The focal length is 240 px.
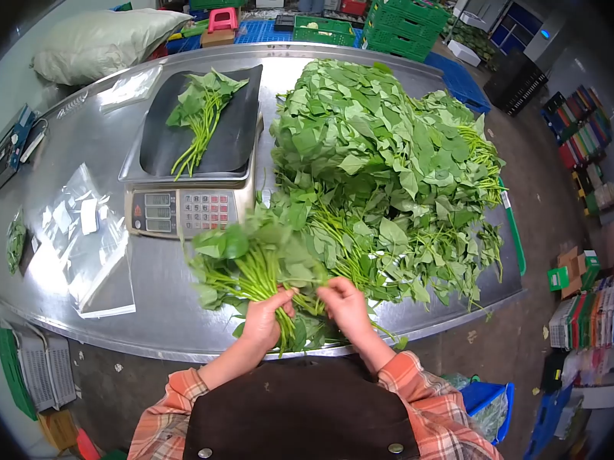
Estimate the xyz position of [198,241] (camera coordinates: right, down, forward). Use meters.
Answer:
(-0.171, 0.018, 0.345)

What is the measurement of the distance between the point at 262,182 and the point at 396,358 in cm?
48.3

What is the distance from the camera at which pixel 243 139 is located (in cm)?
43.9

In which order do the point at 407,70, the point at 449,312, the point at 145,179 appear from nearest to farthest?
the point at 145,179, the point at 449,312, the point at 407,70

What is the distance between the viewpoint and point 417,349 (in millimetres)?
1074

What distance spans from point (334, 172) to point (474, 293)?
0.52m

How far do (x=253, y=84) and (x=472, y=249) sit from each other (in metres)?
0.72

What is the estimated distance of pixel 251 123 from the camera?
43.8 centimetres

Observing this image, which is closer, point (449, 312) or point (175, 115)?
point (175, 115)

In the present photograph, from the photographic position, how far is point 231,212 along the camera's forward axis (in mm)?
480

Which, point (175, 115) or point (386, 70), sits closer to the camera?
point (175, 115)

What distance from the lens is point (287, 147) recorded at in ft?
1.38

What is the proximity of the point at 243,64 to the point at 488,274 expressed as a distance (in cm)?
114.7

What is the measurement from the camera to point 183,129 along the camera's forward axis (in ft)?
1.54

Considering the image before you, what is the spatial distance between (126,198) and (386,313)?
0.69 m

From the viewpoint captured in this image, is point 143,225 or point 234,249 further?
point 143,225

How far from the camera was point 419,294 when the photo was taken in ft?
1.72

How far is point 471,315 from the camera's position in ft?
1.58

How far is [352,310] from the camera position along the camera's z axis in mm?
362

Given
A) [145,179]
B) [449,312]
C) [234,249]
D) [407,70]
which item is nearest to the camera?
[234,249]

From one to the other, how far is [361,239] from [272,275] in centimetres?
23.7

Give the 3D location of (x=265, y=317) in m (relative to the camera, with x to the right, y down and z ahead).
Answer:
(-0.066, 0.137, 0.352)

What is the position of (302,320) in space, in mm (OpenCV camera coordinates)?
(-9, 182, 452)
